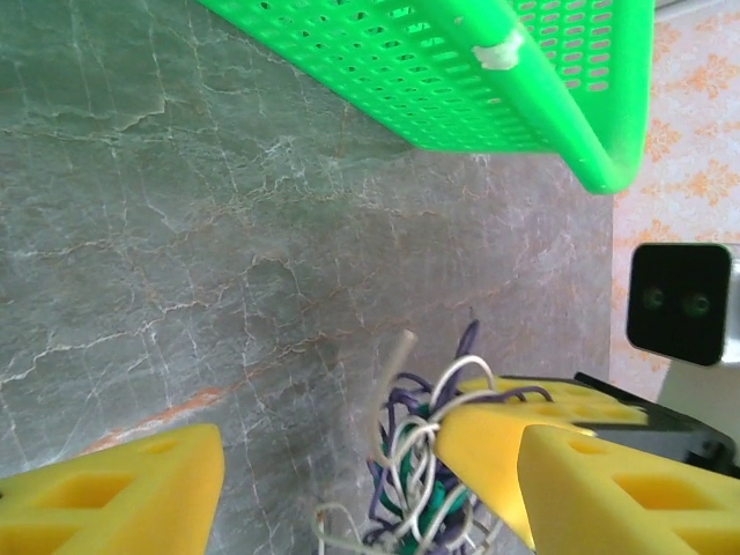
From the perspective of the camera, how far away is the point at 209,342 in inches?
5.98

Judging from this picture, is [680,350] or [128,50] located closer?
[128,50]

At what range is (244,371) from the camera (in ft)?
0.532

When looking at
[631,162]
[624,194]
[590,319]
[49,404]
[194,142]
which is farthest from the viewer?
[624,194]

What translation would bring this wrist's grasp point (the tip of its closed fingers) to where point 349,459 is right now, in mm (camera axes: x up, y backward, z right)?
(-46, -109, -8)

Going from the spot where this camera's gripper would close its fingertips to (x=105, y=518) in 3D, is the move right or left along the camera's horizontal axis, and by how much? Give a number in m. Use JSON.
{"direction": "left", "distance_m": 0.035}

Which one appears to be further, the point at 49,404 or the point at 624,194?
the point at 624,194

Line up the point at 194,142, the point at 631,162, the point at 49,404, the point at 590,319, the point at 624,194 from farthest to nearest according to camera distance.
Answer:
1. the point at 624,194
2. the point at 590,319
3. the point at 631,162
4. the point at 194,142
5. the point at 49,404

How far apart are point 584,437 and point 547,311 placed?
1.070 ft

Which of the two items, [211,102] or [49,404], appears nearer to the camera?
[49,404]

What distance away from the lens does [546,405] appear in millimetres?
138

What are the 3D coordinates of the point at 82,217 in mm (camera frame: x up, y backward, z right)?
(17, -123, -77)

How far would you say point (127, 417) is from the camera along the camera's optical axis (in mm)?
132

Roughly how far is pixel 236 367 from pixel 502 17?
131mm

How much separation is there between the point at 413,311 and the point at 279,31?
14.6 centimetres

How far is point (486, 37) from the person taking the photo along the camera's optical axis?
0.321 ft

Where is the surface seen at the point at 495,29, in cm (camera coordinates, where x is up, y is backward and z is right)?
(5.3, -9.7, 2.8)

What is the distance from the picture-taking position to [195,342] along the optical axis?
0.148 m

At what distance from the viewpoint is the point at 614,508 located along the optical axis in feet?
0.200

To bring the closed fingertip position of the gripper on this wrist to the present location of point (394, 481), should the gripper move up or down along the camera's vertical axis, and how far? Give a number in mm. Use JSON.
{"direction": "down", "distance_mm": 26}

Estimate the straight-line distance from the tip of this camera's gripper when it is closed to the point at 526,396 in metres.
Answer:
0.071

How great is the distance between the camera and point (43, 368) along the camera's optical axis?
116mm

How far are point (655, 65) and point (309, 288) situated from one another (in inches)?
27.23

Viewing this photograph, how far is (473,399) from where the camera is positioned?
0.134m

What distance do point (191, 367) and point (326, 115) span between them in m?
0.116

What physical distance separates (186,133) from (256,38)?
1.71 inches

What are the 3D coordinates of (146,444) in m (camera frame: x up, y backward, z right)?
(-0.030, -0.081, -0.039)
